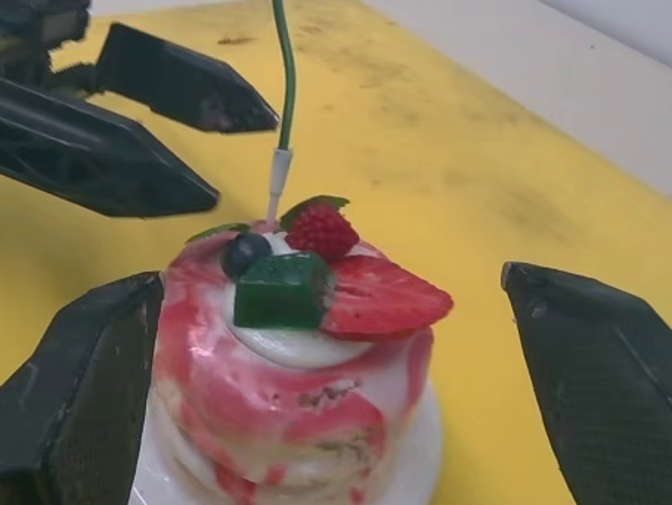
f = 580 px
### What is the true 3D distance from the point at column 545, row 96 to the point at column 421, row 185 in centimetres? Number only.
20.7

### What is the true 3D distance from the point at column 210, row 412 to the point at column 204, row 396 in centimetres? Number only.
0.4

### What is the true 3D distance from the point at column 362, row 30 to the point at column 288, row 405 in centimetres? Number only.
40.9

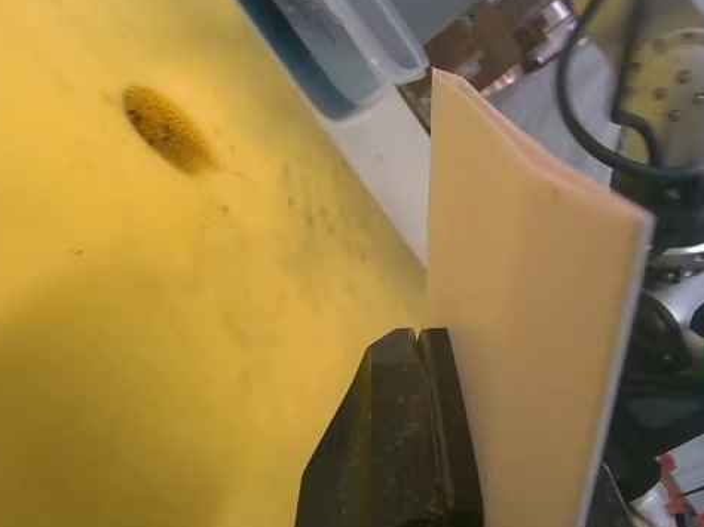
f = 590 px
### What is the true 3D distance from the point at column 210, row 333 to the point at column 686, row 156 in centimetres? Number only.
24.3

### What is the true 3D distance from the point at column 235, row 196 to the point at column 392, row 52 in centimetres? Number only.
25.2

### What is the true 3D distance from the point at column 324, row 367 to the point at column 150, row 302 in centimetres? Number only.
7.7

